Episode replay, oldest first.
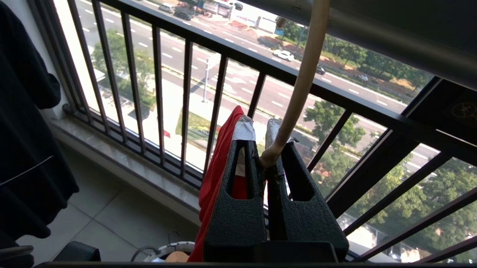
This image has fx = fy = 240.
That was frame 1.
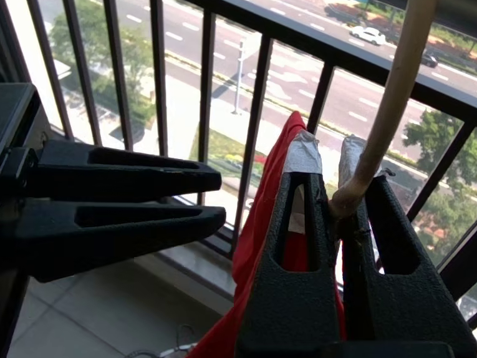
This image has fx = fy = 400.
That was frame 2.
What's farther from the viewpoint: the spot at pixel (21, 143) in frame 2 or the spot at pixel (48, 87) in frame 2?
The spot at pixel (48, 87) in frame 2
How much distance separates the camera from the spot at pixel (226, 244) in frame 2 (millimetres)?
~1430 mm
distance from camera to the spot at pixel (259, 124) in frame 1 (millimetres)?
~923 mm
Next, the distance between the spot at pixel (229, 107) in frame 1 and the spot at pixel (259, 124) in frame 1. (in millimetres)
~163 mm
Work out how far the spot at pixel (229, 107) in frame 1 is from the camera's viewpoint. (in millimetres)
~1006 mm
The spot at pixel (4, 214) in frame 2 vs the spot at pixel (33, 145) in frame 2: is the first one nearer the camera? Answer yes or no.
Yes
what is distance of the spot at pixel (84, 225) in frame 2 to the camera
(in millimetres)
~162 mm
